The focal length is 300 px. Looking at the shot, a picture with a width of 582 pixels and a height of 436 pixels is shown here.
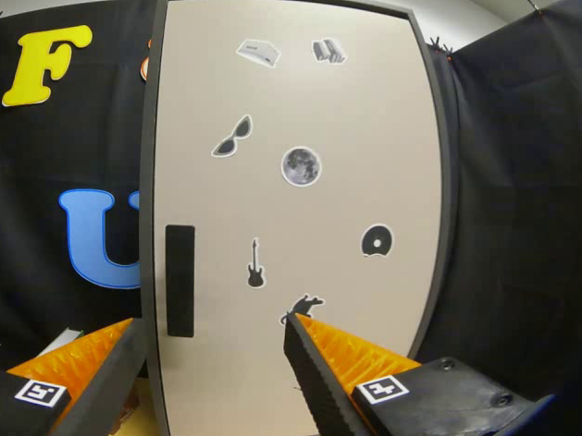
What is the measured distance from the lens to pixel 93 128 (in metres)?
0.691

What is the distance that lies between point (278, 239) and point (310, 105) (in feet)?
0.589

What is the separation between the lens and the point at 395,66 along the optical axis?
0.345m

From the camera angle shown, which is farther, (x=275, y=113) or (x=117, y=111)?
(x=117, y=111)

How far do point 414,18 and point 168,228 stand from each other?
50.4cm

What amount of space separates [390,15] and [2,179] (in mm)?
1117

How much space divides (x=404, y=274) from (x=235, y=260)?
0.709 ft

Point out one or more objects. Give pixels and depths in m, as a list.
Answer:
- tall cabinet (296,219): 0.338 m

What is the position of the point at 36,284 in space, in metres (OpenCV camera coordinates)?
(-0.753, 0.263, 0.669)

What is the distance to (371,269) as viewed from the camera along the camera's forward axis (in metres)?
0.360

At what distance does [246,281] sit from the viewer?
334mm

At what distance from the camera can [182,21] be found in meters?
0.293

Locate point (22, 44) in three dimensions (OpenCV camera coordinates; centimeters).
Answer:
(-87.5, -68.8, 55.4)

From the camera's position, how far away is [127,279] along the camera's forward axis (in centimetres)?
74.4

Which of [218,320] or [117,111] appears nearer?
[218,320]

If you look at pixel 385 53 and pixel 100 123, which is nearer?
pixel 385 53

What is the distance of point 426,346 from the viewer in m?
1.053

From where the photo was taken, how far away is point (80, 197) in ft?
2.285
